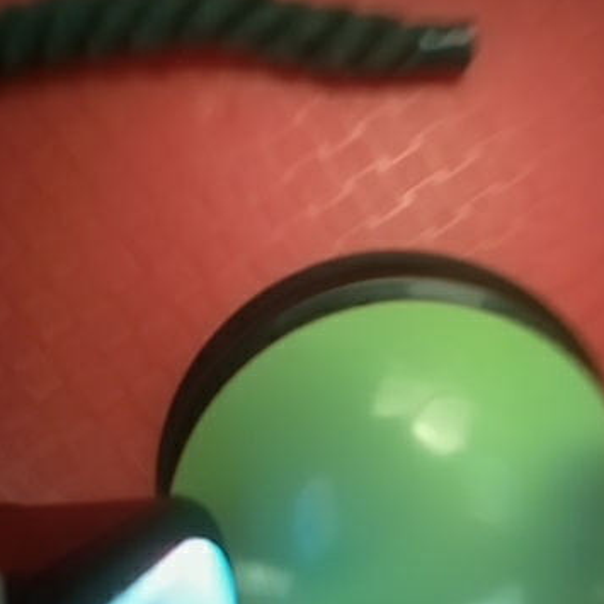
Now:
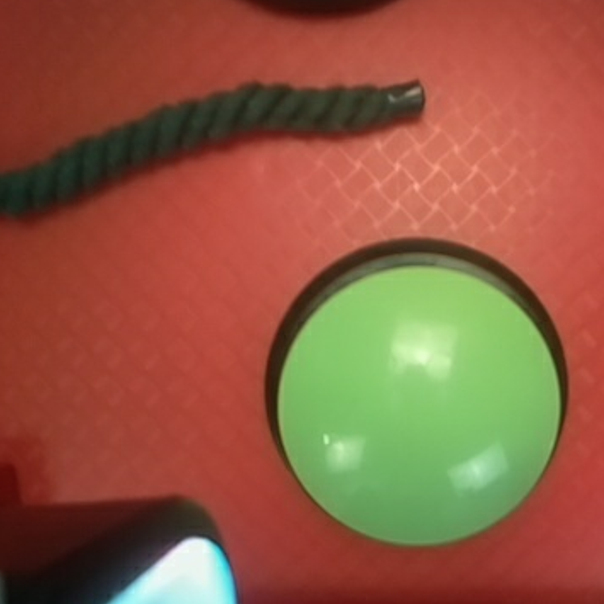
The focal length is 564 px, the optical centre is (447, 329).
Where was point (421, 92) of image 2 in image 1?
[469, 41]
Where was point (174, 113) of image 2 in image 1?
[84, 3]
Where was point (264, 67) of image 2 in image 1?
out of view
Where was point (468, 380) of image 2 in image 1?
[502, 500]
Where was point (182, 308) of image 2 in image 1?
[49, 305]
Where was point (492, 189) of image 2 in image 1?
[545, 200]
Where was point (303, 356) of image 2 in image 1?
[229, 428]
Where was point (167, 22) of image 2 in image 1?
out of view
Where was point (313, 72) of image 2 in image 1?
out of view
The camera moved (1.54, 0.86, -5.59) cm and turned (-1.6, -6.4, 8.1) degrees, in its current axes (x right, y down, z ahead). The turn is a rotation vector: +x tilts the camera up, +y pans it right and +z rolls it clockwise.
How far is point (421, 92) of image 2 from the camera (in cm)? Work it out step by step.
Match in image 1: (469, 41)
Lens distortion: small
Corrected for the turn = (469, 41) rotated by (1.6, 6.4, -8.1) degrees = (490, 14)
Shift in y = 14 - 92 = -78 px
Pixels from centre = 14 - 329 = -315 px
Depth = (focal length * move down - pixels from centre * move ahead) / shift = (564 * 0.86 - (-315) * (-5.59)) / (-78) = (485.04 - 1760.85) / (-78) = -1275.81 / (-78) = 16.4 cm
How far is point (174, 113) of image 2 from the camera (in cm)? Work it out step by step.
Match in image 1: (84, 3)
Lens distortion: too large to triangulate
Depth ≈ 15.1 cm
